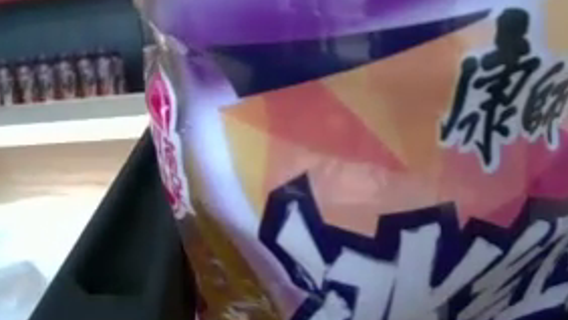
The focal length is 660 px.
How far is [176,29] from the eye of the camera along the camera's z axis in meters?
0.067

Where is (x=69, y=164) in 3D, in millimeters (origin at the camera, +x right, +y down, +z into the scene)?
(-223, 3, 695)

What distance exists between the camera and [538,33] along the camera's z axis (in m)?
0.061

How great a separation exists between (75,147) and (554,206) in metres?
0.660

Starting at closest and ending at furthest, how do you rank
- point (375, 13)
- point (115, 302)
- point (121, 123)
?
point (375, 13), point (115, 302), point (121, 123)

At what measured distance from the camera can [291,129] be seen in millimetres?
66

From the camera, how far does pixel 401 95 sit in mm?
62

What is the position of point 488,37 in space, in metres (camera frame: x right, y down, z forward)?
(0.019, -0.011, 0.060)

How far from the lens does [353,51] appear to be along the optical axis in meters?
0.060

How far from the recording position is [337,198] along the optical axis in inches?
2.67

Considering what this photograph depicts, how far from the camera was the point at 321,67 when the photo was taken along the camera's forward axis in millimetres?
62

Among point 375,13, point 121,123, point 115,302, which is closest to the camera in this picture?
point 375,13

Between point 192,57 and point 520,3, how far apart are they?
32 mm

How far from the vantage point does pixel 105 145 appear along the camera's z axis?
0.675 metres

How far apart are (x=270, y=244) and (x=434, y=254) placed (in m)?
0.017

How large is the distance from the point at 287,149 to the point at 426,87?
0.015 m

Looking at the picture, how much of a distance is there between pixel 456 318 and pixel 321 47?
0.117 ft

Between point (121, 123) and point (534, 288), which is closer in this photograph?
point (534, 288)

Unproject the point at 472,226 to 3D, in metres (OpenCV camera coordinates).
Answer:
(0.020, 0.007, 0.069)

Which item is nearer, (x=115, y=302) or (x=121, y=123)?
(x=115, y=302)

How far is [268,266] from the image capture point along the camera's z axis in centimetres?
7.4

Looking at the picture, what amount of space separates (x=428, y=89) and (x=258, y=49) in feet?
0.054
